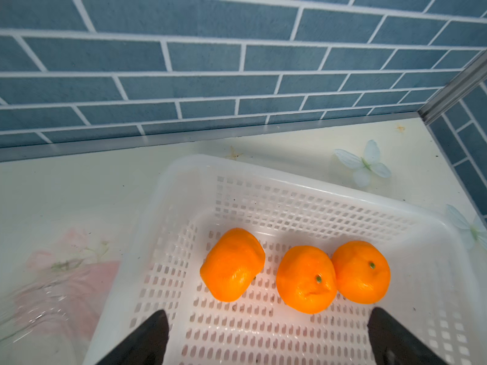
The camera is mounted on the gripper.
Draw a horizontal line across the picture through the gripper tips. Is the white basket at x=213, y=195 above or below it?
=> The white basket at x=213, y=195 appears above the gripper tips in the picture.
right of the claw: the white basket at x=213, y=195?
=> no
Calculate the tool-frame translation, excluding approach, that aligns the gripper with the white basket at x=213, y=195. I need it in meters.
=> Move 0.067 meters left and 0.025 meters down.
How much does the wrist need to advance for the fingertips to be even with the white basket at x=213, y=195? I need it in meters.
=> Estimated 0.158 meters.
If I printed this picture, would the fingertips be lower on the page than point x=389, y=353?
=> No.
